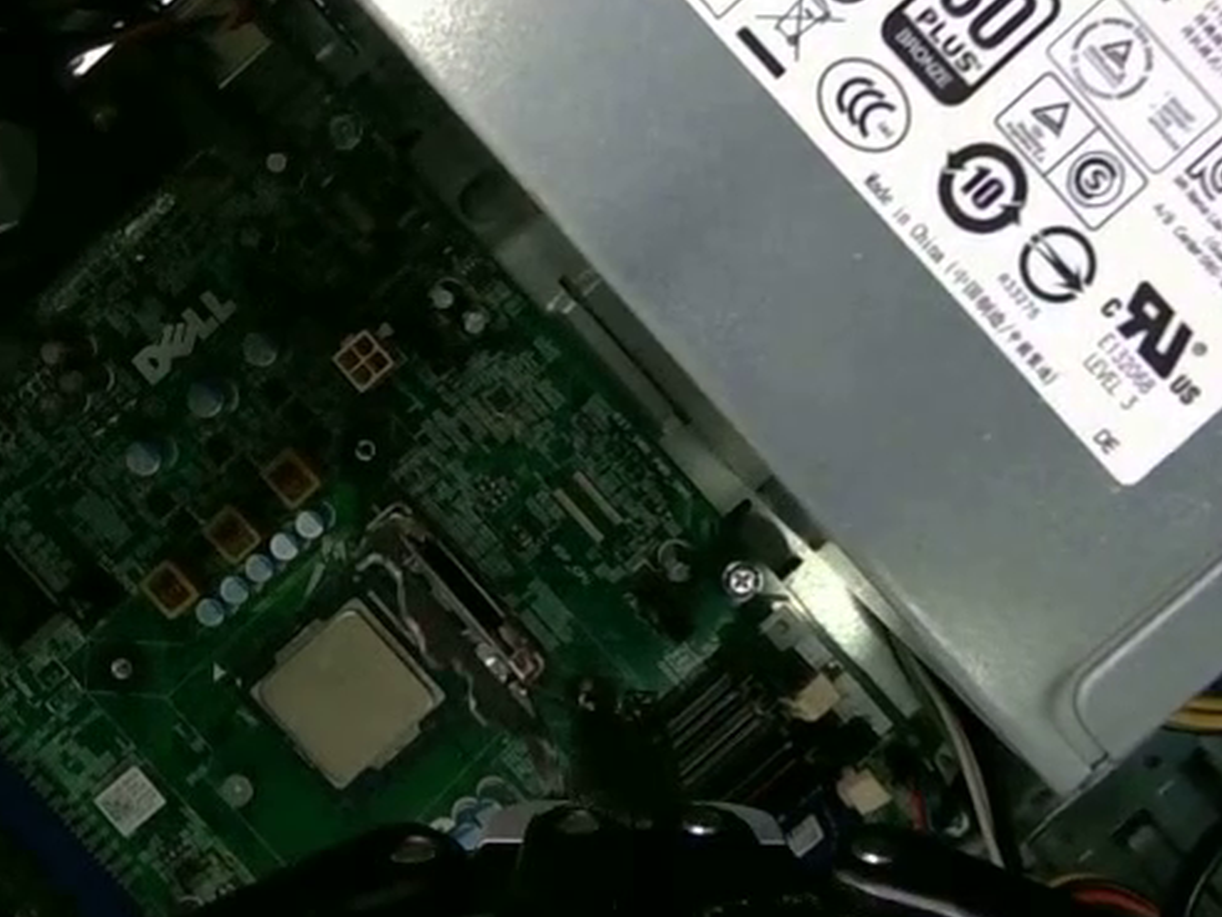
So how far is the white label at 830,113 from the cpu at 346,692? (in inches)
7.2 in.
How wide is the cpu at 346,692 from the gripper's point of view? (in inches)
1.3 in.
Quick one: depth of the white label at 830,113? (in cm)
7.6 cm.
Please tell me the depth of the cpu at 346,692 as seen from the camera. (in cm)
21.7 cm.
